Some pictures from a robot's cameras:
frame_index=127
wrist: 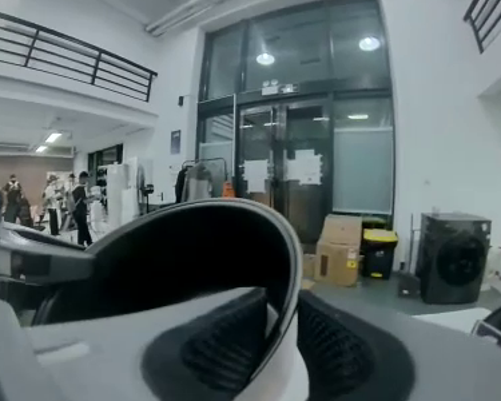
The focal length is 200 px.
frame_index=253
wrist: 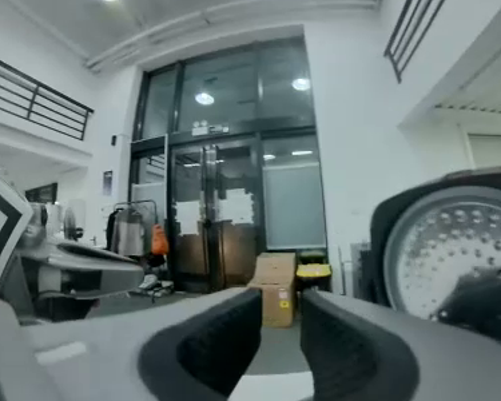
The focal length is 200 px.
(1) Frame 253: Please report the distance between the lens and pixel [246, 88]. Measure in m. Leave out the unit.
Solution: 3.23
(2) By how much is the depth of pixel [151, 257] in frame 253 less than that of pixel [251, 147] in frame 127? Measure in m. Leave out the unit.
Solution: 0.46
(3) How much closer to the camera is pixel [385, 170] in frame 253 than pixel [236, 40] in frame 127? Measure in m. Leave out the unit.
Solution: 1.16
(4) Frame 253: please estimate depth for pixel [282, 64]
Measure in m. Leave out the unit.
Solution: 3.09
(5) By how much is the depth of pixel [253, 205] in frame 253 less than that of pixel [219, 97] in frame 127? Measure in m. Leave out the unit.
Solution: 0.58
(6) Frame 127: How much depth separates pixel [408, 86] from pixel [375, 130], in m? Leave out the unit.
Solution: 0.54
